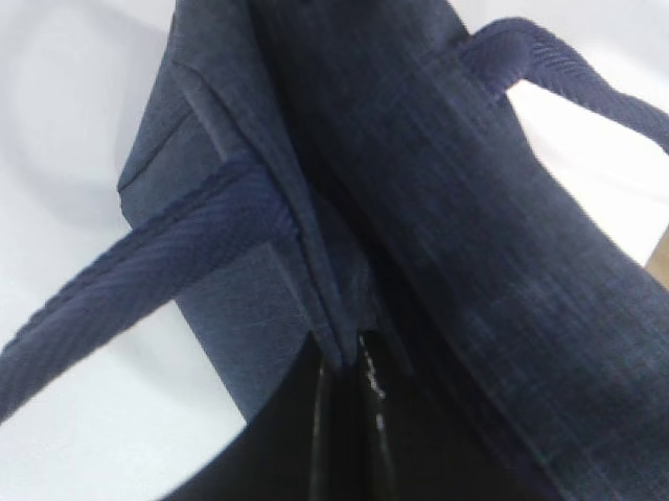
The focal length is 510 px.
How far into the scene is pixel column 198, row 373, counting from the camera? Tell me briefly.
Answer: About 27.7 cm.
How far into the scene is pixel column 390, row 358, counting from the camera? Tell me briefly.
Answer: 10.1 cm.
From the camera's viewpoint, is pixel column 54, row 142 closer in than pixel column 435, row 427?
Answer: no
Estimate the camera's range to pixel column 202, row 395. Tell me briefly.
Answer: 27.6 cm or so.
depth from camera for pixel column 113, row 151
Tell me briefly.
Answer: Maybe 27.9 cm.
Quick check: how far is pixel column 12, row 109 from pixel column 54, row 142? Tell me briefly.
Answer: Best guess: 2.7 cm.
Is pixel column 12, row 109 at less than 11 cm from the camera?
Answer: no
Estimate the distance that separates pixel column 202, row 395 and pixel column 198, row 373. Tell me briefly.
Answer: Around 1.2 cm, point to point.
